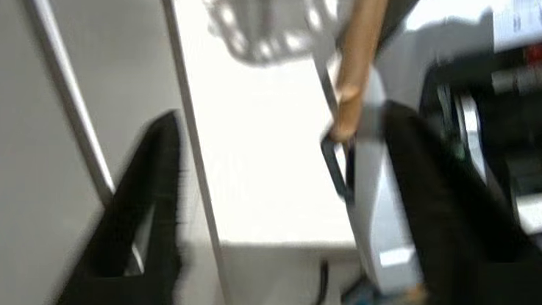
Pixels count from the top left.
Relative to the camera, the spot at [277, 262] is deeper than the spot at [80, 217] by nine hundred eighty-nine millimetres.
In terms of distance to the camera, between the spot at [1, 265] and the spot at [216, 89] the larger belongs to the spot at [216, 89].
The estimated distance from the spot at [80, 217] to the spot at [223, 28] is five hundred forty-two millimetres.
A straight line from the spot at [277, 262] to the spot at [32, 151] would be one thousand one hundred thirty-nine millimetres long.
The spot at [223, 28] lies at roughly eight hundred ninety-five millimetres from the camera.
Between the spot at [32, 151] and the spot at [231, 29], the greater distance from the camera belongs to the spot at [231, 29].
